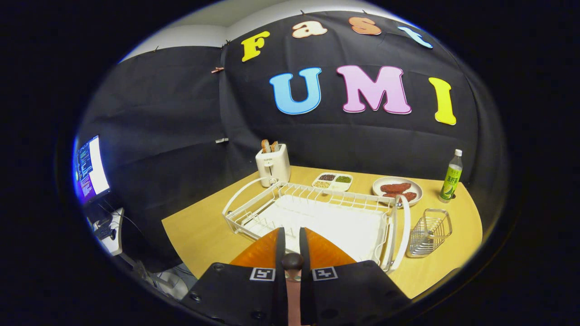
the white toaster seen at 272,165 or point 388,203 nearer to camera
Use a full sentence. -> In the depth comparison of the white toaster seen at 272,165 and point 388,203, the closer one is point 388,203.
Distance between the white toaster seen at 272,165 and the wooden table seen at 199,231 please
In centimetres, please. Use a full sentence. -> Between the white toaster seen at 272,165 and the wooden table seen at 199,231, the distance is 40.2 cm.
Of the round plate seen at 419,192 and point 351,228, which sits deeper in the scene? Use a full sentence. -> Of the round plate seen at 419,192 and point 351,228, the one sitting further away is the round plate seen at 419,192.
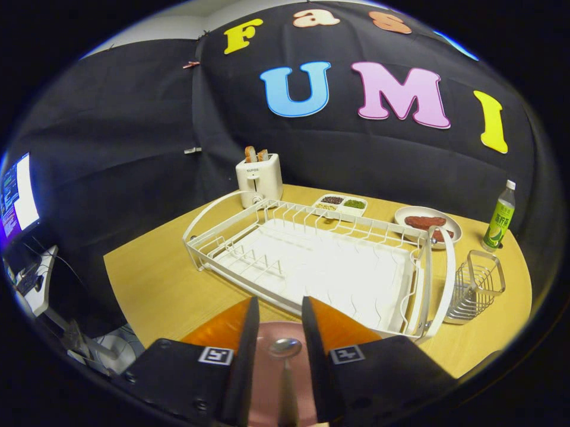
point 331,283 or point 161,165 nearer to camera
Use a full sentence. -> In the depth comparison of point 331,283 and point 161,165, the closer one is point 331,283.
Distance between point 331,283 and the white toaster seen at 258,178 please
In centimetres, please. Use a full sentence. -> Between point 331,283 and the white toaster seen at 258,178, the distance is 38.8 cm.
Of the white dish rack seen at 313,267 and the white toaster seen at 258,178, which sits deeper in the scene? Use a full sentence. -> Of the white dish rack seen at 313,267 and the white toaster seen at 258,178, the one sitting further away is the white toaster.
